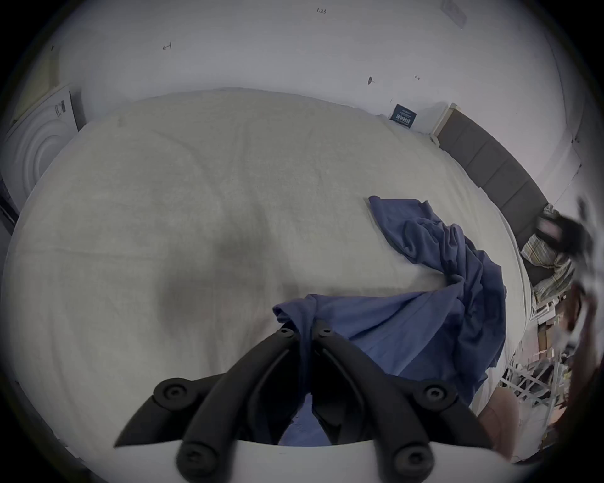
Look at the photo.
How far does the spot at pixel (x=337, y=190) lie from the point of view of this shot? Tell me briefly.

26.1cm from the camera.

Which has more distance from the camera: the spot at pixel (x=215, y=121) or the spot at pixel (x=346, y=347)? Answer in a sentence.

My answer is the spot at pixel (x=215, y=121).

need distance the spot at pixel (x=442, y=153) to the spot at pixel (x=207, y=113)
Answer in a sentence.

They're about 109.3cm apart.

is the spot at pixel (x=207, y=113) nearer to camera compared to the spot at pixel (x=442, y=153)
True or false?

True

